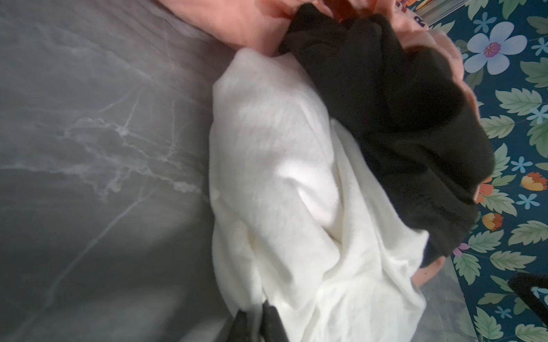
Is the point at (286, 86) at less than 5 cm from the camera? no
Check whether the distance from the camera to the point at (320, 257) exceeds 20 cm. no
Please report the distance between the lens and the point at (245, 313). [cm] Close to 8 cm.
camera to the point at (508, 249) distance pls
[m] 0.55 m from the camera.
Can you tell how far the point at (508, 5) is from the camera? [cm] Roughly 50 cm.
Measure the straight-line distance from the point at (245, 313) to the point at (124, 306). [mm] That's roughly 44 mm.
